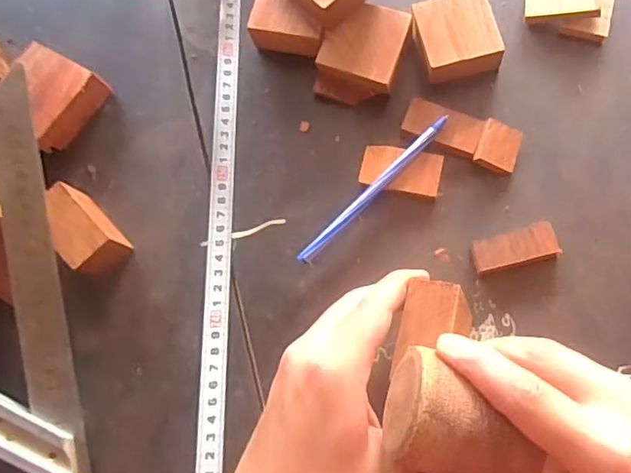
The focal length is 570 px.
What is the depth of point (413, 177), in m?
0.389
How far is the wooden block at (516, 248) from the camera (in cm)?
37.7
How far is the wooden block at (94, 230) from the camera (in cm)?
36.9
